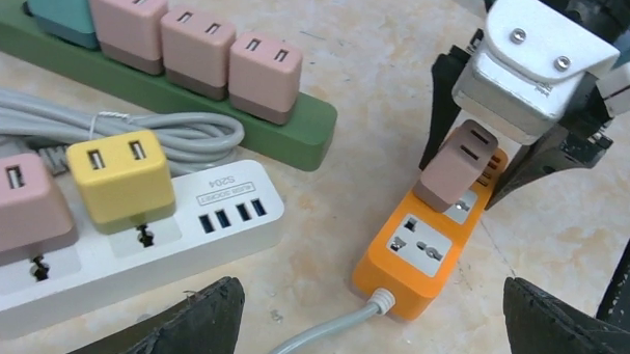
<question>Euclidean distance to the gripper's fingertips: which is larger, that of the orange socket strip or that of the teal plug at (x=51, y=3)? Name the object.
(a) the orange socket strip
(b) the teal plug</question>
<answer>(b)</answer>
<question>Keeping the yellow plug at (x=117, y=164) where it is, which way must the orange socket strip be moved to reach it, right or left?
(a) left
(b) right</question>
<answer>(a)</answer>
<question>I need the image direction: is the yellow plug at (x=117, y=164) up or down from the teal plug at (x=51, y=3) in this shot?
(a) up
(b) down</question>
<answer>(b)</answer>
